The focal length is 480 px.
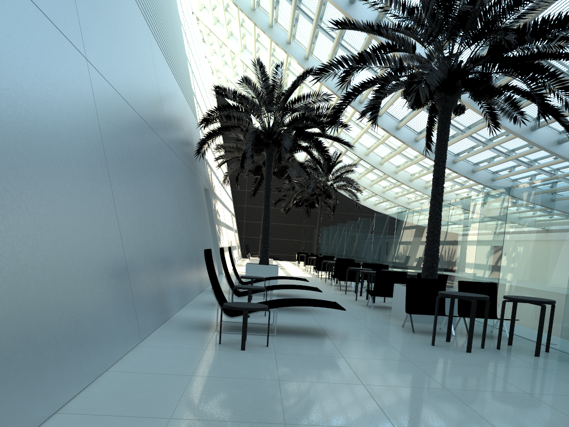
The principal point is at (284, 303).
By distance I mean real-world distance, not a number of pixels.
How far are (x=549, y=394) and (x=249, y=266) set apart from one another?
10687 mm

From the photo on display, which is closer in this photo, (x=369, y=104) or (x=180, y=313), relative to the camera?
(x=180, y=313)

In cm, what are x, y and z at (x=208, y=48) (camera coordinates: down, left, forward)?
(-1647, 494, 3131)

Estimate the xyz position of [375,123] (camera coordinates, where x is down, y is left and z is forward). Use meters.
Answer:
(-3.04, -1.53, 8.16)

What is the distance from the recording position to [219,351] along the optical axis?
5692mm

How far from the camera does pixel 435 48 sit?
7.82 meters

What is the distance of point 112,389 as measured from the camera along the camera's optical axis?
13.2 feet

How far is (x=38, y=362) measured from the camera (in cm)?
328

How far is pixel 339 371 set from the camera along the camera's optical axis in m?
5.12

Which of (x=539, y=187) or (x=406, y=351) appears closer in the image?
(x=406, y=351)

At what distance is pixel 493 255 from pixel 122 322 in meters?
7.00

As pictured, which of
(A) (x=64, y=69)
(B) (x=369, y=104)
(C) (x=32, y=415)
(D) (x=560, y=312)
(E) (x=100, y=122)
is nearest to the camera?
(C) (x=32, y=415)

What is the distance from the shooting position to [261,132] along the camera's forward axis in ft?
48.5

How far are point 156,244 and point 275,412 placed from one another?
4677mm

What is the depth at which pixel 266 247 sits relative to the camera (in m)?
15.1

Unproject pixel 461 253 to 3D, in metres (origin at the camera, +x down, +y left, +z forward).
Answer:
(-1.14, -4.02, 11.00)

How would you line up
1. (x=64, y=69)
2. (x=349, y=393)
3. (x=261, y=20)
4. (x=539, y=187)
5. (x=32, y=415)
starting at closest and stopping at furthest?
(x=32, y=415)
(x=349, y=393)
(x=64, y=69)
(x=539, y=187)
(x=261, y=20)

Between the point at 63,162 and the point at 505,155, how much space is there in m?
17.7

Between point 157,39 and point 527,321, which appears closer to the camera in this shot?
point 527,321

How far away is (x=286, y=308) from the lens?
9.90 metres

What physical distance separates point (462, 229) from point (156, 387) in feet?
29.3

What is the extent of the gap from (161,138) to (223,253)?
2.59 meters

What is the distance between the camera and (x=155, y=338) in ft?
20.1
